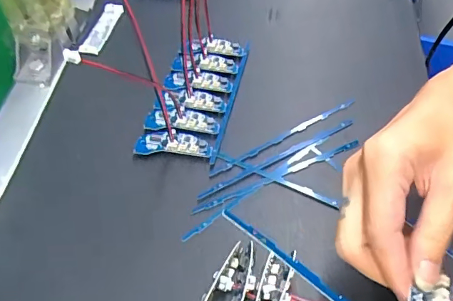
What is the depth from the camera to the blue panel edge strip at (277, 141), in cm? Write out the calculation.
Edges: (213, 159), (352, 104)
True span across the view ≈ 13.5 cm
Span in pixels = √((352 − 213)² + (159 − 104)²) = 149 px
Focal length ≈ 430 px
Depth = focal length × true span ÷ span in pixels = 430 × 13.5 ÷ 149 = 39.0 cm
